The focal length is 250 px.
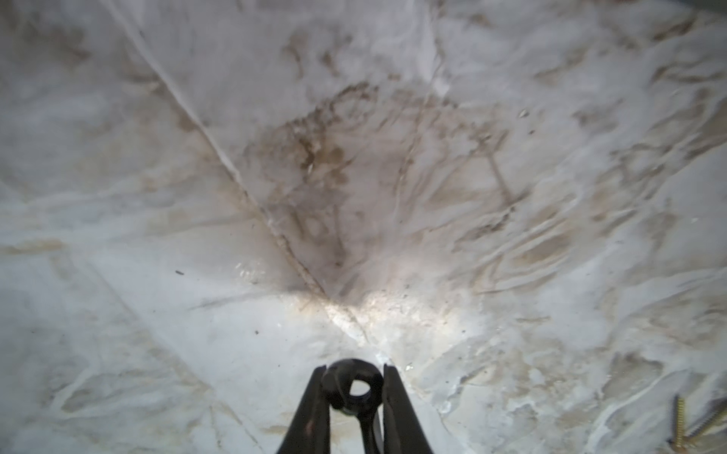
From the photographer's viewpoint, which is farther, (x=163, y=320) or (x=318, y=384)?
(x=163, y=320)

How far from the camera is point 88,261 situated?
0.117 meters

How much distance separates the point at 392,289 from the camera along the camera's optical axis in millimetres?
127

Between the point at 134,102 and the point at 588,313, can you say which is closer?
the point at 134,102

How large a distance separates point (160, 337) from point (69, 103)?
101 mm

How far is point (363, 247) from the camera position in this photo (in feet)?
0.395

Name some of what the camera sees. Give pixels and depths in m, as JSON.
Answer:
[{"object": "black nut", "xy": [337, 389], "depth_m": 0.086}, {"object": "marble table", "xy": [157, 197], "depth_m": 0.110}]

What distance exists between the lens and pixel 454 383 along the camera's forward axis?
0.144 meters

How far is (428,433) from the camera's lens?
6.06 inches

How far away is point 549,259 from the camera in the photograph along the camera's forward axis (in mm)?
126

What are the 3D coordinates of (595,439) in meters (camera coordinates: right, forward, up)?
(0.151, 0.161, -0.119)

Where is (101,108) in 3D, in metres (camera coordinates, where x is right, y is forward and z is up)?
(-0.102, 0.100, 0.049)

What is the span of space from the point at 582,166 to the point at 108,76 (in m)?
0.199

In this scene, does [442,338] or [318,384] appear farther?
[442,338]

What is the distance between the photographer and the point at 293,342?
133mm

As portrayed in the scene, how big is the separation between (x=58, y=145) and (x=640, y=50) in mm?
238

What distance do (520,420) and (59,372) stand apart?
25.8cm

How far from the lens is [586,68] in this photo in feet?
0.339
